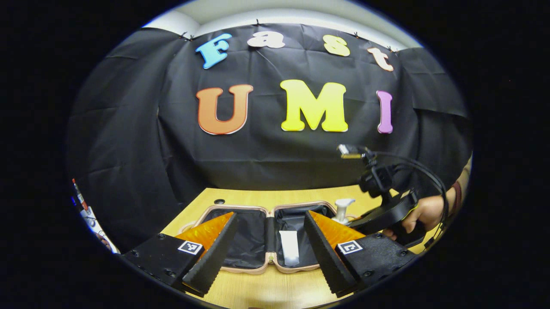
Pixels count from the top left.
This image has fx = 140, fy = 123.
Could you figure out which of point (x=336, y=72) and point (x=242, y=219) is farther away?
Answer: Point (x=336, y=72)
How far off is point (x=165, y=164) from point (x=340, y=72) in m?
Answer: Approximately 1.116 metres
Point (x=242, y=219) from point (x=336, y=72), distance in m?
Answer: Approximately 0.879 metres
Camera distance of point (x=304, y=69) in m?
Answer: Approximately 0.550 metres
